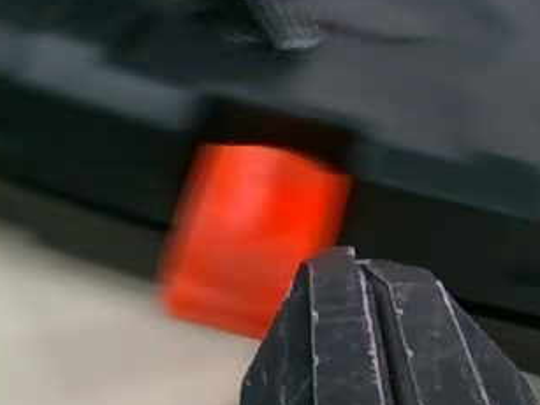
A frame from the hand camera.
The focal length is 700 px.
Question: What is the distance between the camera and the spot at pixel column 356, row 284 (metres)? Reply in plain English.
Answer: The range from the camera to the spot at pixel column 356, row 284 is 0.082 m.

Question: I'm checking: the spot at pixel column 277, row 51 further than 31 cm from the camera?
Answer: no

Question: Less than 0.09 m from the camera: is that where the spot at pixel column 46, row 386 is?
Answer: no

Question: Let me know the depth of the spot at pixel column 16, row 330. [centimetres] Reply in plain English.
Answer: Along the camera's viewing axis, the spot at pixel column 16, row 330 is 17.1 cm out.

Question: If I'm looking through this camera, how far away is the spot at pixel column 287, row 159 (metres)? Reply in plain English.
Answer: The spot at pixel column 287, row 159 sits 0.143 m from the camera.

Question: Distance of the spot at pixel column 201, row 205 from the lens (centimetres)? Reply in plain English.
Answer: Measured from the camera, the spot at pixel column 201, row 205 is 14.1 cm away.

